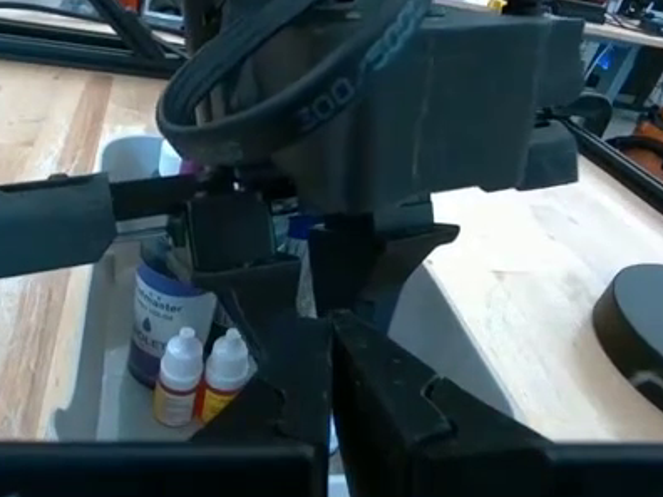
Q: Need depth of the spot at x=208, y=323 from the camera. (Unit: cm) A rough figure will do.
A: 23 centimetres
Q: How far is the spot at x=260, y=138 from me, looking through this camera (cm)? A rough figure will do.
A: 11 centimetres
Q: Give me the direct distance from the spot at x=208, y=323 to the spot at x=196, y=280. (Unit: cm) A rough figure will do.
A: 8 centimetres
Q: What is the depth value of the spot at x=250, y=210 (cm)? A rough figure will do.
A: 15 centimetres
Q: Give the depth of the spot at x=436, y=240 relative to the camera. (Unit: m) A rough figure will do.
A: 0.17 metres
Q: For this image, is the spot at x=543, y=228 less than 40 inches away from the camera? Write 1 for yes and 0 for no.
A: 1
